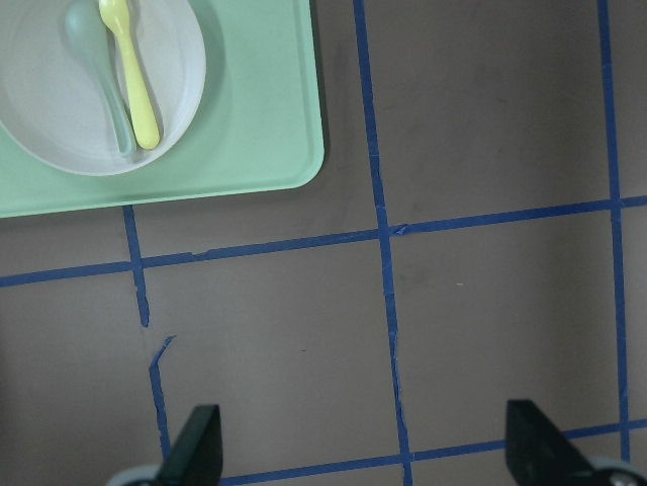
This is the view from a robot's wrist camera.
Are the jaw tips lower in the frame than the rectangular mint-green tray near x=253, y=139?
Yes.
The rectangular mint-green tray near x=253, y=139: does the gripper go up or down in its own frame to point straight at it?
Up.
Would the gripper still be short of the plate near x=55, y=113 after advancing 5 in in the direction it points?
Yes.
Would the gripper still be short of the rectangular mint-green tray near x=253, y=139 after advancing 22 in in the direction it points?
No.
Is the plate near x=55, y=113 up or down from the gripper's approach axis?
Up.
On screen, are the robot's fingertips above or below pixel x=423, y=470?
Above.
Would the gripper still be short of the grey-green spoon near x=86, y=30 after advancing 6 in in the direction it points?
Yes.
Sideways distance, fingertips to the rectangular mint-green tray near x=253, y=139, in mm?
Left by 84 mm.
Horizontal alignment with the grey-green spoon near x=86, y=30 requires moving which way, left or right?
Left.
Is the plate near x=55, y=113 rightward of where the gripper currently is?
No.
